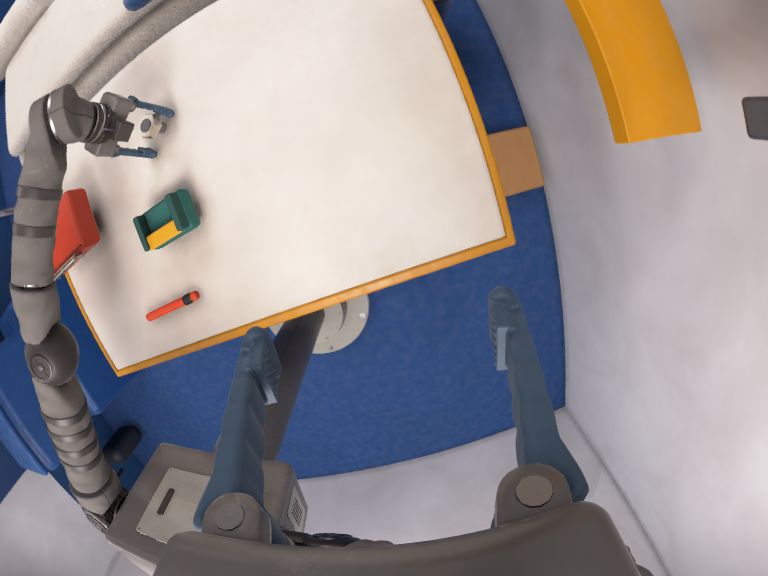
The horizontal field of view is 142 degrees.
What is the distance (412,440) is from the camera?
1.841 meters

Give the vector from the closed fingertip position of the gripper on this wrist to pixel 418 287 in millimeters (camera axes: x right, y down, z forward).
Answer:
(168, -27, 1305)

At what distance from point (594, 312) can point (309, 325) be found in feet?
4.096

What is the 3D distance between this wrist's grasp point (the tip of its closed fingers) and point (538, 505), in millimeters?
132

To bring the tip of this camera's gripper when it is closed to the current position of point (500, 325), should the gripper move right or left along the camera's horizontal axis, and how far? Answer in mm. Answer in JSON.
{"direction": "right", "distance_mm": 55}

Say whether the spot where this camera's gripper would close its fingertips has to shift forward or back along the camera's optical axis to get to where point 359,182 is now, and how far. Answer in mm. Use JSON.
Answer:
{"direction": "forward", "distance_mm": 332}

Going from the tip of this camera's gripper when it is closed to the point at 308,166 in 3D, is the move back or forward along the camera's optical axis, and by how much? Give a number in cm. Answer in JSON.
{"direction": "forward", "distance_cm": 31.9}

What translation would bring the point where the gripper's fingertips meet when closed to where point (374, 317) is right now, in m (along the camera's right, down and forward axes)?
(-0.044, 0.121, 1.355)

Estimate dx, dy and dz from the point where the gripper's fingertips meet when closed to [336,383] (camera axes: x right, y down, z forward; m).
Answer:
(-0.264, 0.510, 1.492)

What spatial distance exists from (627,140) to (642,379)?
101.5 centimetres

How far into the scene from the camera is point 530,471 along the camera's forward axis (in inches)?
2.38

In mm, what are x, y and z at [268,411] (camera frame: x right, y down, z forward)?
(-282, 302, 680)

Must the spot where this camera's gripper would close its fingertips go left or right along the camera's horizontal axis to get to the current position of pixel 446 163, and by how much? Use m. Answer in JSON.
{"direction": "right", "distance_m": 0.110}

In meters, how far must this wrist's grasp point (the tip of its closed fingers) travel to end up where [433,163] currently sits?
0.410

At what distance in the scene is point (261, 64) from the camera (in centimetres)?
42.3

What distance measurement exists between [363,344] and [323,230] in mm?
1119

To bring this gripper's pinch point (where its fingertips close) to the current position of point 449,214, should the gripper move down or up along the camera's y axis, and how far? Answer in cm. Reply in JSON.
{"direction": "up", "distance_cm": 15.5}

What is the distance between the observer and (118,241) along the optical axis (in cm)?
52.2

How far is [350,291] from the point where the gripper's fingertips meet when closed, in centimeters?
40.0

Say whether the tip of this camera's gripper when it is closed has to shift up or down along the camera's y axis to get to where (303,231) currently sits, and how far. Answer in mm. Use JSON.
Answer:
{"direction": "up", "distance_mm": 126}
